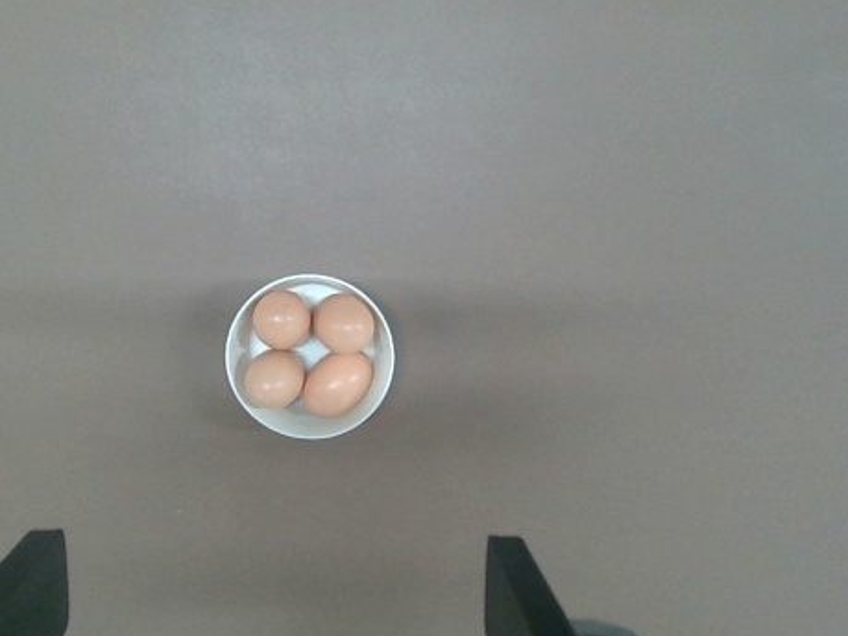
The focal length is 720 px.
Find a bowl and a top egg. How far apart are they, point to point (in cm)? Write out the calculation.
Bowl: pixel (290, 420), depth ≈ 51.6 cm
Top egg: pixel (281, 317), depth ≈ 49.2 cm
Difference across the image ≈ 7.5 cm
Depth difference = 51.6 − 49.2 = 2.4 cm
Straight-line distance = √(difference across the image² + depth difference²) = √(7.5² + 2.4²) = 7.9 cm
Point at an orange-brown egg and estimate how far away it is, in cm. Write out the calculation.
Location: (274, 378)
Opposite edges: (244, 379), (303, 379)
Apparent size = 303 − 244 = 59 px
Real size ≈ 4.1 cm
Distance from the camera = focal length × real size ÷ apparent size = 720 × 4.1 ÷ 59 = 50.0 cm
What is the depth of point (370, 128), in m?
0.53
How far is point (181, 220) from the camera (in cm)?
53.8
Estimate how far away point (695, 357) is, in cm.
54.8
